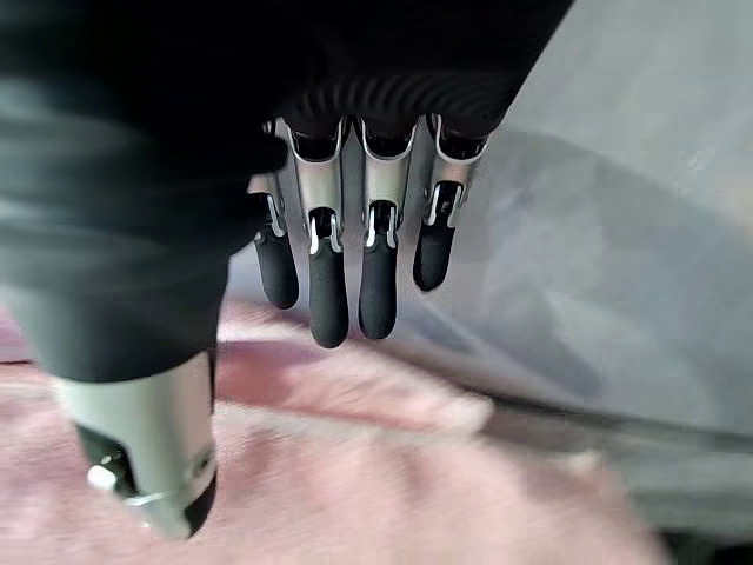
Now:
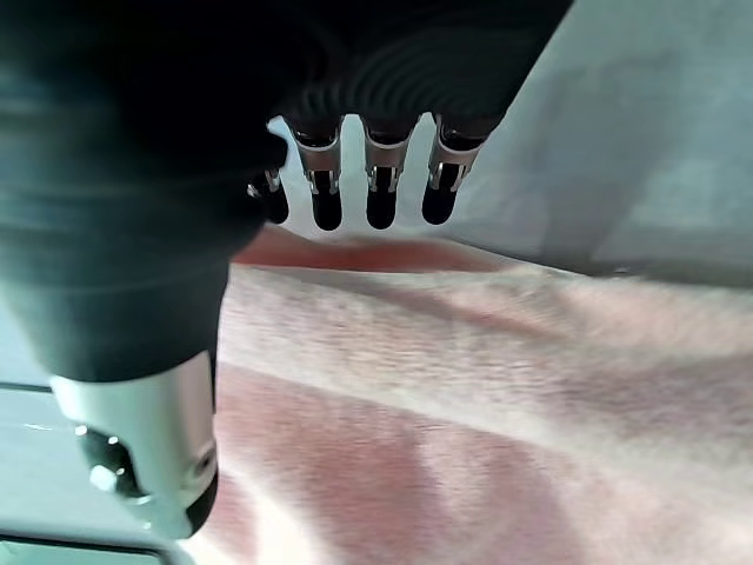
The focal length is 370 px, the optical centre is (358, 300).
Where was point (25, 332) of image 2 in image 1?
on the gripper
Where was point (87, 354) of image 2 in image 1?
on the gripper
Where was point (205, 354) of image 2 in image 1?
on the gripper
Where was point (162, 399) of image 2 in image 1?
on the gripper
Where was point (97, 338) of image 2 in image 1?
on the gripper
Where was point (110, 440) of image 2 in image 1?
on the gripper
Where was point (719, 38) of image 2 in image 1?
out of view
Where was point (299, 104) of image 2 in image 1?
on the gripper
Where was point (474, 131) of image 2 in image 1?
on the gripper
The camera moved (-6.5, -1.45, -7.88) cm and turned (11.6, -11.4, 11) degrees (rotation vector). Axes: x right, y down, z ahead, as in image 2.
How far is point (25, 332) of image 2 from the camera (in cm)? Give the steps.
In image 1: it moves with the camera, so can't triangulate
Depth ≈ 6.2 cm
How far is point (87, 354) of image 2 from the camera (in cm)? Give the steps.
In image 1: it moves with the camera, so can't triangulate
Depth ≈ 6.4 cm
